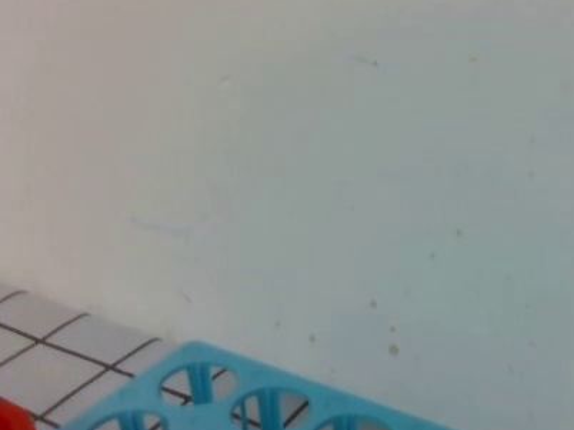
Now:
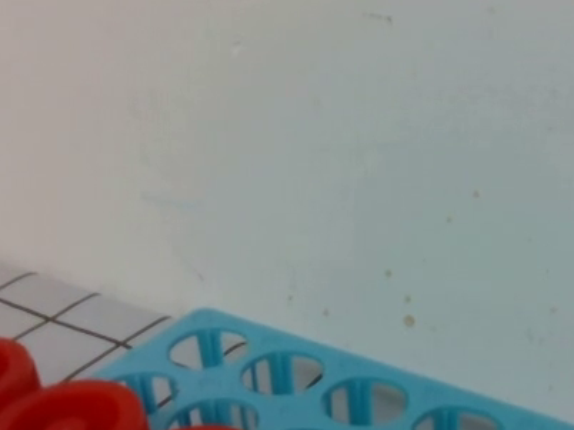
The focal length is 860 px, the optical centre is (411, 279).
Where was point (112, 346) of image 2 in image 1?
[101, 370]
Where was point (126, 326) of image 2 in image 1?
[115, 349]
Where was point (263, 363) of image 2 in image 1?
[252, 398]
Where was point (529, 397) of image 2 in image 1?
[509, 426]
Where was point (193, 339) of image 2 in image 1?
[183, 372]
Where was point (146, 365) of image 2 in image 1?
[138, 402]
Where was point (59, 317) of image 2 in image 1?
[48, 339]
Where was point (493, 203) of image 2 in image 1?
[475, 242]
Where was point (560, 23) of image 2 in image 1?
[539, 76]
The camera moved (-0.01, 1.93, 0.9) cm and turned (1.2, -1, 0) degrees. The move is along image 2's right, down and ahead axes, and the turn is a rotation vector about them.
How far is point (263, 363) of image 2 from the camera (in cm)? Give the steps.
Same point in image 1: (252, 398)
Lens distortion: small
With the camera's turn undone = (252, 398) rotated by (-1.2, 1, 0) degrees = (267, 416)
Disparity in y = 416 - 363 = 53 px
Pixels from centre = 416 - 279 = 137 px
Depth = (focal length · move down - pixels from centre · move ahead) / disparity = (860 · 1.93 - 137 · 0.9) / 53 = (1659.8 - 123.3) / 53 = 1536.5 / 53 = 29.0 cm
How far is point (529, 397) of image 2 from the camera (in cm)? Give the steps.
Same point in image 1: (509, 426)
Lens distortion: small
With the camera's turn undone = (509, 426) rotated by (-1.2, 1, 0) degrees = (525, 445)
Disparity in y = 445 - 397 = 48 px
Pixels from centre = 445 - 279 = 166 px
Depth = (focal length · move down - pixels from centre · move ahead) / disparity = (860 · 1.93 - 166 · 0.9) / 48 = (1659.8 - 149.4) / 48 = 1510.4 / 48 = 31.5 cm
